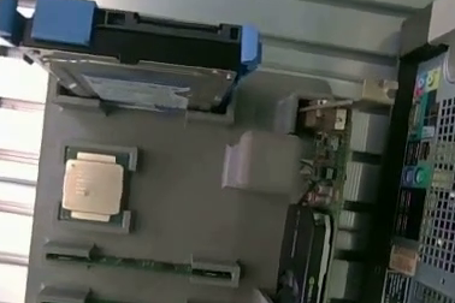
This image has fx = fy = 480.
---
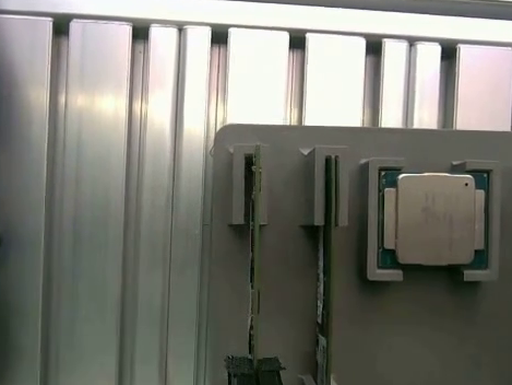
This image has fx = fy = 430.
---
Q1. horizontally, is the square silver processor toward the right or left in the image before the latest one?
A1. left

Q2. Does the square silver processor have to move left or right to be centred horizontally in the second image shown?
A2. left

